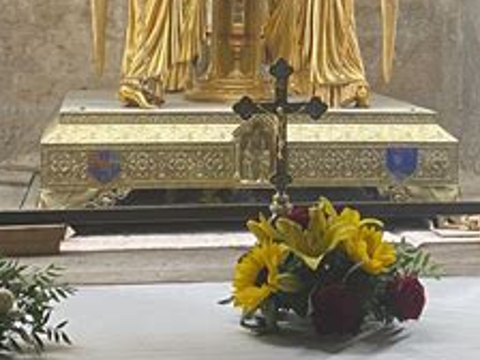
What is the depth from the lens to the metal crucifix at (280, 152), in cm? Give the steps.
Edges: (283, 59), (273, 216)
Physical size parallel to the image plane ≈ 35.4 cm
Size in the image = sqrt((283 - 273)^2 + (216 - 59)^2) = 157 px
Focal length ≈ 1290 px
Depth = focal length * physical size / size in the image = 1290 * 35.4 / 157 = 290.9 cm
